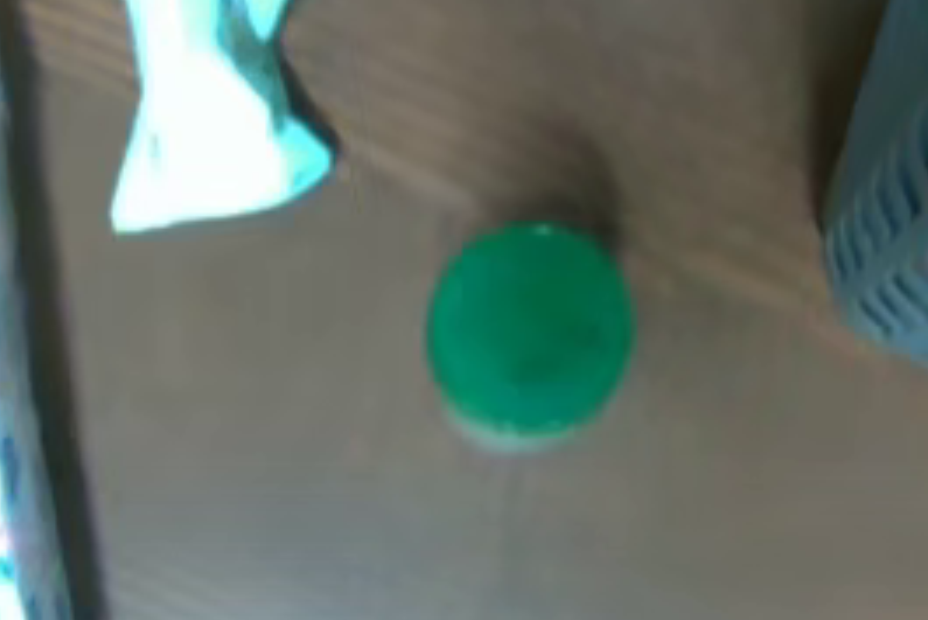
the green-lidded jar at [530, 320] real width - 6.5 cm
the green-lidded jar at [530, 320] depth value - 36.0 cm
